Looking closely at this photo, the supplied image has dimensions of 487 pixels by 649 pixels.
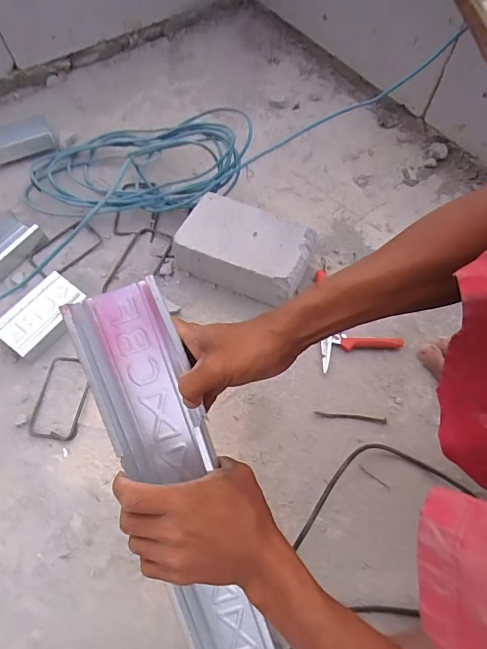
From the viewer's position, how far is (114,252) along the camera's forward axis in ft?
2.21

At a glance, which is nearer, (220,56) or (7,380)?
(7,380)

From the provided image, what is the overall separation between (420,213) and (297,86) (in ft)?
1.39

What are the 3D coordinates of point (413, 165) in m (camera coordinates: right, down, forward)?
(0.329, -0.307, 0.766)

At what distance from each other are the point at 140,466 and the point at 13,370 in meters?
0.34

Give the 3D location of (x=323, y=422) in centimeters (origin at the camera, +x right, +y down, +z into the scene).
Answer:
(11.1, 13.6, 54.9)

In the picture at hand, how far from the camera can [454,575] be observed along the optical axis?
15.7 cm

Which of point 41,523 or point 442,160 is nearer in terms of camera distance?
point 41,523

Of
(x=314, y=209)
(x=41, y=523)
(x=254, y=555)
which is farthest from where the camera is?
(x=314, y=209)

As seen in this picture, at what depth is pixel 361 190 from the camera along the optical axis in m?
0.74

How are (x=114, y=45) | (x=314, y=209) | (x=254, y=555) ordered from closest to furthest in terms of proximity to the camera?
(x=254, y=555) → (x=314, y=209) → (x=114, y=45)

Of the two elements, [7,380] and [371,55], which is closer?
[7,380]

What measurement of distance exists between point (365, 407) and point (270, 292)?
0.22 m

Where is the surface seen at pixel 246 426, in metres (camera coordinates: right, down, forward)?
(0.005, 0.142, 0.553)

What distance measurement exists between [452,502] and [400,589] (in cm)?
38.6

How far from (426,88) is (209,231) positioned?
20.05 inches

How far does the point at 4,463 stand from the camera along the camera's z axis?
52.9 centimetres

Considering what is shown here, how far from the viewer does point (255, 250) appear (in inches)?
23.29

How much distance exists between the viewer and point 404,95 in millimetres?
784

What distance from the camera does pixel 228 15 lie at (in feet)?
3.28

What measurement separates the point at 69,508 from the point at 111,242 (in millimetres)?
422

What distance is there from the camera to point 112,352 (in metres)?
0.35

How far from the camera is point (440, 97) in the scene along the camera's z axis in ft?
2.37
